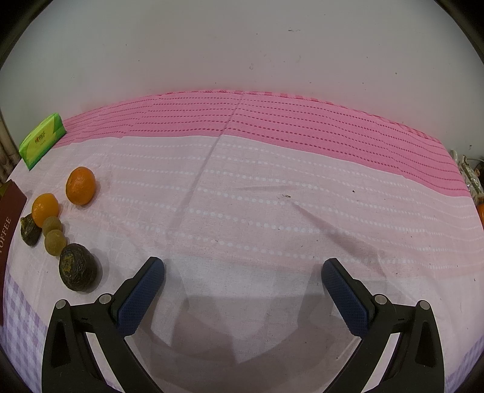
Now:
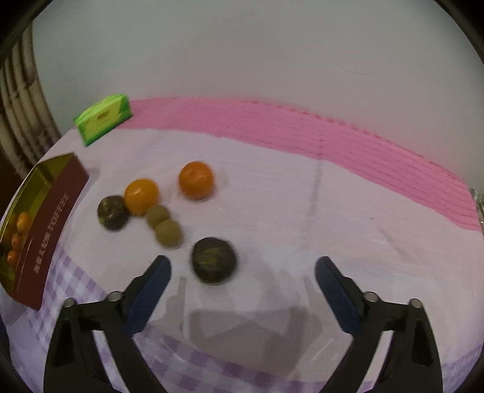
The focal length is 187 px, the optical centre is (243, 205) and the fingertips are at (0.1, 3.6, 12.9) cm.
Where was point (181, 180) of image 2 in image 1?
[67, 190]
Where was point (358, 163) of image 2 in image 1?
[278, 130]
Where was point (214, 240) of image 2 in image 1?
[73, 246]
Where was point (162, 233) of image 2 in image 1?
[47, 244]
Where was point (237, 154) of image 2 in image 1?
[130, 151]
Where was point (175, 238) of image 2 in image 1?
[57, 247]
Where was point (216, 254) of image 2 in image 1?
[71, 261]
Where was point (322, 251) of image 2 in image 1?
[190, 248]
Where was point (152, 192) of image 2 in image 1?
[52, 205]
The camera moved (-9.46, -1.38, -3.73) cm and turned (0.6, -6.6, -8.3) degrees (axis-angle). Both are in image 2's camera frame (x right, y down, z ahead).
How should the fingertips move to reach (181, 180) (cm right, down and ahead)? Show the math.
Same point in image 1: (67, 190)
Lens distortion: too large to triangulate
Depth by eye ≈ 17.9 cm
Right of the camera ≈ -6.1 cm
Down from the camera ≈ -2.5 cm
From the fingertips = (right, down, depth) - fingertips = (-6.1, -2.5, 17.9) - (0.1, 3.6, 12.9) = (-6.2, -6.1, 5.0) cm
Would the fingertips close on that exact spot? no
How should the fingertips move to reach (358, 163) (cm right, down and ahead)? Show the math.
Same point in image 1: (278, 130)
Lens distortion: too large to triangulate
Depth by eye ≈ 23.4 cm
Right of the camera ≈ 17.1 cm
Down from the camera ≈ -6.4 cm
From the fingertips = (right, down, depth) - fingertips = (17.1, -6.4, 23.4) - (0.1, 3.6, 12.9) = (17.0, -10.0, 10.5) cm
Would the fingertips close on that exact spot? no
